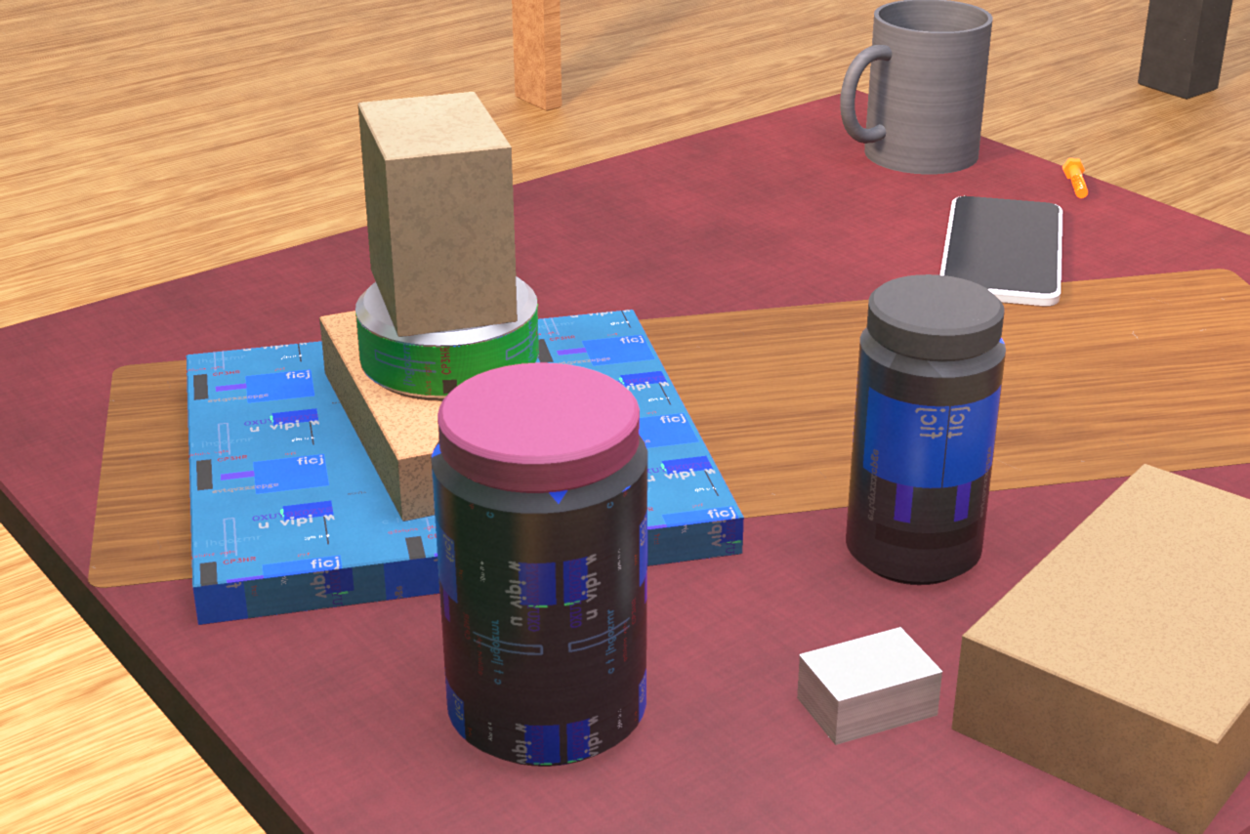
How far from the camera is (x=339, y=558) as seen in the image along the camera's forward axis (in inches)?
29.77

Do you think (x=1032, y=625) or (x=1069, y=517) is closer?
(x=1032, y=625)

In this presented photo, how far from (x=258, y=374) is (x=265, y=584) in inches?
7.29

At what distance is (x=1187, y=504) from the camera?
29.36 inches

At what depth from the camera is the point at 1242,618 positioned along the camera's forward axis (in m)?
0.674

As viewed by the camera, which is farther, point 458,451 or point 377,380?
point 377,380

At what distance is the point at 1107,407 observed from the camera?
0.914 metres

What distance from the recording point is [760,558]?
79.4 centimetres

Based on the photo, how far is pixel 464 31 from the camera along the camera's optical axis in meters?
3.624

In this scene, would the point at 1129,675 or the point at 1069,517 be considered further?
the point at 1069,517

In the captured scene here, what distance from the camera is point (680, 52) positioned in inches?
137.96

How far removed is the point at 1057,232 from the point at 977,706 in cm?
49.1

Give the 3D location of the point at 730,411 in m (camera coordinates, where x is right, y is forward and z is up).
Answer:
(0.055, 0.911, 0.003)

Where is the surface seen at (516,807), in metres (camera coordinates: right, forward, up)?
(-0.040, 0.651, -0.144)

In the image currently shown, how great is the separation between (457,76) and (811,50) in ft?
2.331

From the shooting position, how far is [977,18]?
120.3 cm

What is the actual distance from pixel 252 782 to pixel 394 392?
0.684 ft
